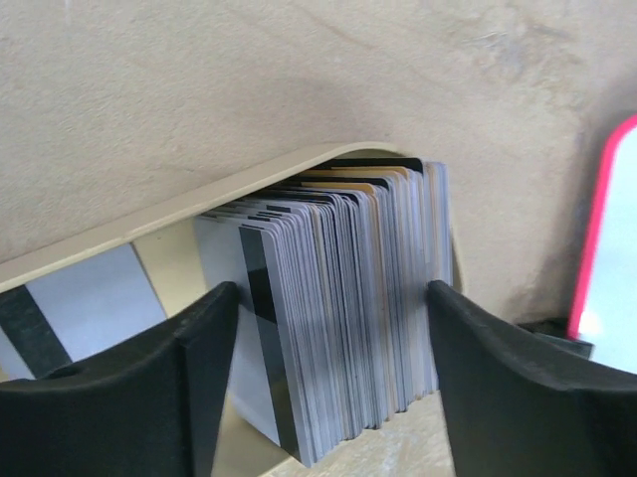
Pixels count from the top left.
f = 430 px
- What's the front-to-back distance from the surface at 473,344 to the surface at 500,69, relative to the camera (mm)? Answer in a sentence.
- Subtracting the depth of the surface at 473,344 from that of the surface at 500,69 gives 115 mm.
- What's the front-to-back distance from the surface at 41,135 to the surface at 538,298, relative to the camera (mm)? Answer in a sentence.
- Subtracting the depth of the surface at 41,135 from that of the surface at 538,298 gives 107 mm.
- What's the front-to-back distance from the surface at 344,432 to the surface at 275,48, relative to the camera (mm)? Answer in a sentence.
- Subtracting the depth of the surface at 344,432 from that of the surface at 275,48 gives 28 mm.
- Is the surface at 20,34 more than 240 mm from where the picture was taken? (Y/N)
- N
